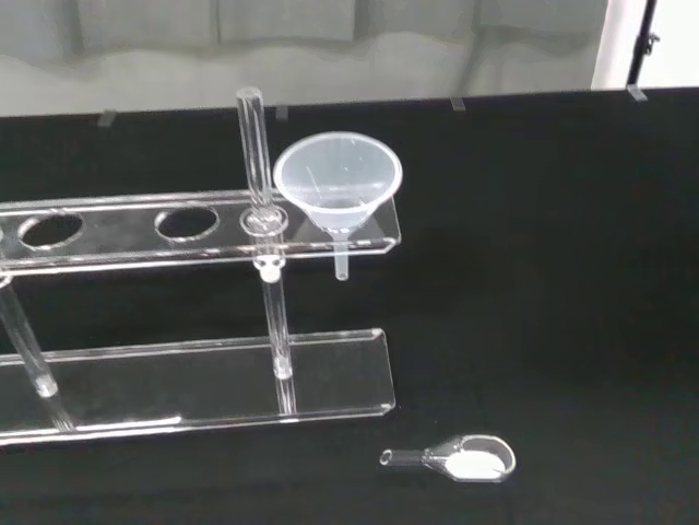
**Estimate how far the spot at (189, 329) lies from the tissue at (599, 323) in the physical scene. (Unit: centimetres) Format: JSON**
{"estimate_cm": null}

**Locate the funnel and estimate the distance from the camera (centimetres). Format: JSON**
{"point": [339, 185], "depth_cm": 50}

